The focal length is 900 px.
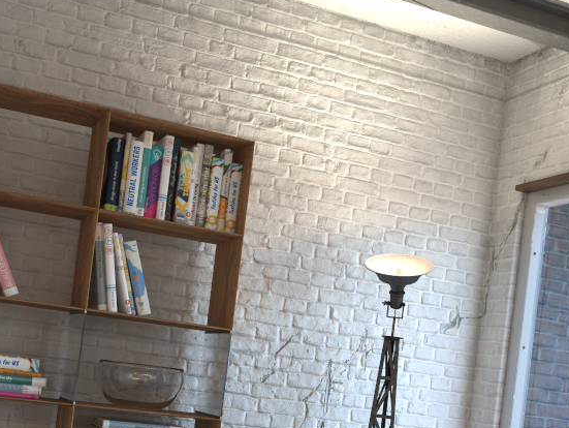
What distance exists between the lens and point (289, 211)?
462cm

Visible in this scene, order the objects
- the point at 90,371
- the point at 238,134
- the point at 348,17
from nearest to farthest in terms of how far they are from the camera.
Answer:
the point at 90,371 < the point at 238,134 < the point at 348,17

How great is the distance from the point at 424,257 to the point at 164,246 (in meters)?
1.45

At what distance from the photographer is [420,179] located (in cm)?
495

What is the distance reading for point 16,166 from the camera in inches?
162

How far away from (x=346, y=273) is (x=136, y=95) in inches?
54.0

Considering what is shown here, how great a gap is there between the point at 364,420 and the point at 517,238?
1269 mm

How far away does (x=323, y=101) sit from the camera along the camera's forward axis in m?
4.78

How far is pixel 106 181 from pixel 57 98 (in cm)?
39

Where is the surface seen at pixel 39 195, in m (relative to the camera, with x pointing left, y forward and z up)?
(1.11, 4.14, 0.08)

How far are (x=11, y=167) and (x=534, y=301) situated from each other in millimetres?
2702

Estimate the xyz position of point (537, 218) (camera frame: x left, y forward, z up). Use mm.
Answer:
(-1327, 4829, -32)

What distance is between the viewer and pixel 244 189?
4.14 metres

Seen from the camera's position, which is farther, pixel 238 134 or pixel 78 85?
pixel 238 134

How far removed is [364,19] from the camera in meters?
4.92

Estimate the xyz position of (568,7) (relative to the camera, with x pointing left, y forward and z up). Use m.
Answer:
(-1.34, 4.52, 0.95)

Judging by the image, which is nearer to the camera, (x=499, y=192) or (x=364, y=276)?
(x=364, y=276)

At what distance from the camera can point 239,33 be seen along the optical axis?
4633 millimetres

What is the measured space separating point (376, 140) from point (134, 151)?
1440mm

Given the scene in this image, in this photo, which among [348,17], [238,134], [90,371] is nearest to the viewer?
[90,371]

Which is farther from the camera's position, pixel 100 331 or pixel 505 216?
pixel 505 216

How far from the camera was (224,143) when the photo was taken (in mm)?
4198

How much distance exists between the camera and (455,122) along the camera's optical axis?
508 cm
